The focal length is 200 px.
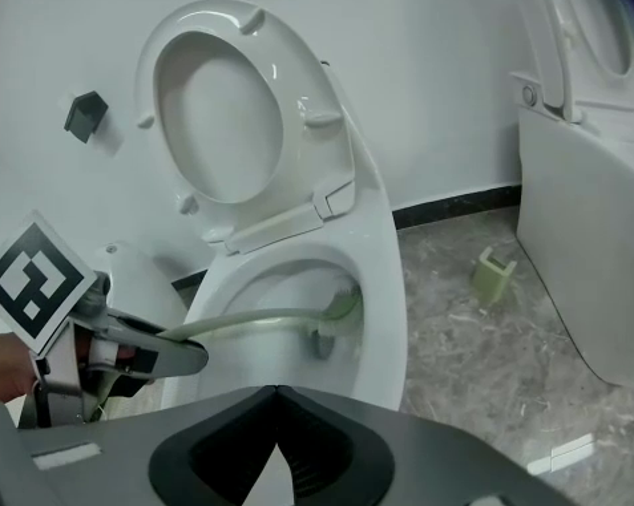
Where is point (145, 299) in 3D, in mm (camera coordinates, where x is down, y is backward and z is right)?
(201, -717, -800)

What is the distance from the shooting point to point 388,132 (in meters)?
0.604

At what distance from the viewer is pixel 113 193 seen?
0.699 meters

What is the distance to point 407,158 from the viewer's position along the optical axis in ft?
2.148

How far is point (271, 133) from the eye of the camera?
1.041ft

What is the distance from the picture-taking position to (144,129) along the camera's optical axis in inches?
10.93

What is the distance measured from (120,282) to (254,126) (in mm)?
875

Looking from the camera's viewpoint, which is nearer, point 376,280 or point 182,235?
point 376,280

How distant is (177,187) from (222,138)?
0.129 meters

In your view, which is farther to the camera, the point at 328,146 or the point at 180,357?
the point at 328,146

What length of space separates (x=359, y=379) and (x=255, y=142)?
381mm

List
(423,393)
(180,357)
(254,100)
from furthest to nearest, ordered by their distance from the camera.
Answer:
(423,393)
(254,100)
(180,357)

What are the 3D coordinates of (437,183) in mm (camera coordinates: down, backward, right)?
(-255, -700, 441)

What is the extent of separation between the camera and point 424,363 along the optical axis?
1.515 ft

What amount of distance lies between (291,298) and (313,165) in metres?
0.283

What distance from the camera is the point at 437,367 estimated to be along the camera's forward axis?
1.451 feet

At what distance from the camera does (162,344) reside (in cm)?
11.8

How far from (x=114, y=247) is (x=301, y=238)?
0.953 meters

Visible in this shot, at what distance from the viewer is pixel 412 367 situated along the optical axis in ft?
1.530

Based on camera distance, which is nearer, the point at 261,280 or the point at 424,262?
the point at 261,280

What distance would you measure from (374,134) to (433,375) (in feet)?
2.297

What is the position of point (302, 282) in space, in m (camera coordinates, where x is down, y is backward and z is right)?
(0.064, -0.436, -0.031)

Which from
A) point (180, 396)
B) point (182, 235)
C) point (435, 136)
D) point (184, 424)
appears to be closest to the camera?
point (184, 424)
